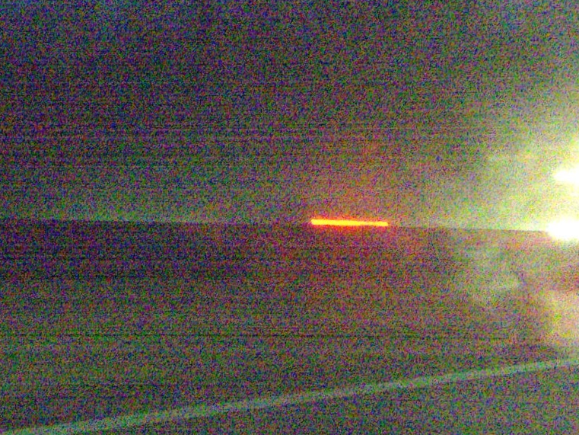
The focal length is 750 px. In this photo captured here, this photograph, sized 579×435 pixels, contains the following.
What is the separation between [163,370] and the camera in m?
7.17

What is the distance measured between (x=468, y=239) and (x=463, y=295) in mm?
3691

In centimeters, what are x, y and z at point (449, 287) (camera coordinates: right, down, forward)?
(202, 89, 1051)

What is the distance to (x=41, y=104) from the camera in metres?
35.4

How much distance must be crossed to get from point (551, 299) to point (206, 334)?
6395 millimetres

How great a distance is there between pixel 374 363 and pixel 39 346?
3.77 metres

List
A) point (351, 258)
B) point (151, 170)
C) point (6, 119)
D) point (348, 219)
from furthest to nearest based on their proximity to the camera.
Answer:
point (151, 170) → point (6, 119) → point (348, 219) → point (351, 258)

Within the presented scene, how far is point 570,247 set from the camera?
589 inches

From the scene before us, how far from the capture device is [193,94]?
2625 inches

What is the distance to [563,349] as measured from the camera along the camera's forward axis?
1023 cm

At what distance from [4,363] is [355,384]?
3.31 meters

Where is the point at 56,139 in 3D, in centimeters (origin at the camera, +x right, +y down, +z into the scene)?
(-1220, -395, 3804)

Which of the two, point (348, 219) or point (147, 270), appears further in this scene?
point (348, 219)

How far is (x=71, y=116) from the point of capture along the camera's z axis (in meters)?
37.8

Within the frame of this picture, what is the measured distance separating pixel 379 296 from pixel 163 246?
269 cm

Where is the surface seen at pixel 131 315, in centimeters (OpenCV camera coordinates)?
(-153, 91, 711)

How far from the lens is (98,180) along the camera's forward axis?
129 ft

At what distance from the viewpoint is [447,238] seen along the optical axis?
13.8m

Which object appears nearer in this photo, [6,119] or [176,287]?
[176,287]

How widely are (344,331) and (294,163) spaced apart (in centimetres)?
4304

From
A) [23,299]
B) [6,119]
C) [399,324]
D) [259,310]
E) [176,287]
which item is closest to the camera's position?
[23,299]

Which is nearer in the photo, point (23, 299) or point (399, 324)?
point (23, 299)

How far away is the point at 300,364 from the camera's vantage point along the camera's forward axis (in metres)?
8.24
